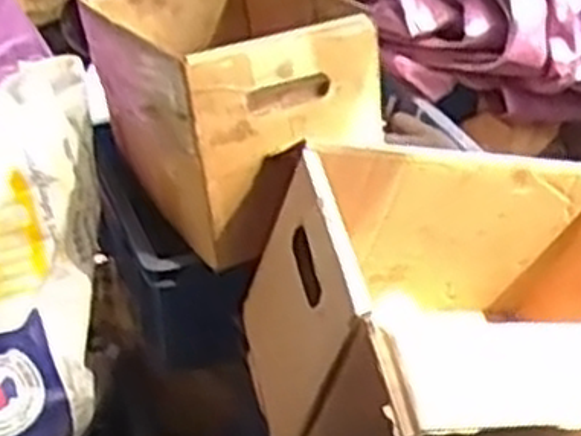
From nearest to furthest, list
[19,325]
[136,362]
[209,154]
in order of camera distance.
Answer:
[209,154], [19,325], [136,362]

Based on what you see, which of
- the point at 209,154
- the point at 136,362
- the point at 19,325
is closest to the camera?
the point at 209,154

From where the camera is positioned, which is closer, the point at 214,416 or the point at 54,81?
the point at 54,81

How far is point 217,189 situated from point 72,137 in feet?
0.527

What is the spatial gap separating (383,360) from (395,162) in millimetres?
224

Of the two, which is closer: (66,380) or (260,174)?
(260,174)

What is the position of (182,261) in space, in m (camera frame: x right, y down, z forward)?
(-0.099, 0.040, 0.996)

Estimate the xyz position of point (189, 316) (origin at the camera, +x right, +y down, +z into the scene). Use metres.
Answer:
(-0.097, 0.095, 1.046)

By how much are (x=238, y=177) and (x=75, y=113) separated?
17.4cm

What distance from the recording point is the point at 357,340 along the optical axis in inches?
31.12

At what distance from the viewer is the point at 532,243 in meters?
1.019

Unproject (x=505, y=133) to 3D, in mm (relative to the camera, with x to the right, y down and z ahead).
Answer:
(261, -103, 1314)

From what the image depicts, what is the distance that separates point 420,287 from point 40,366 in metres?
0.372

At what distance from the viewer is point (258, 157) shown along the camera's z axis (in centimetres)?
95.0

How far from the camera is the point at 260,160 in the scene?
3.123 ft

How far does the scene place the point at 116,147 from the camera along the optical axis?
1232 mm

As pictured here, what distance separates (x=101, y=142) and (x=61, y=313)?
9.74 inches

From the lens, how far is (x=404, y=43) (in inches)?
50.22

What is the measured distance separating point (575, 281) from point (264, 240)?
12.04 inches

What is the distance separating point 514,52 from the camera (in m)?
1.191

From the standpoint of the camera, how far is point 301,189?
0.871 meters

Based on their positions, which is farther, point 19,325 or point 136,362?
point 136,362

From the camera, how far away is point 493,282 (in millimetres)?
1047
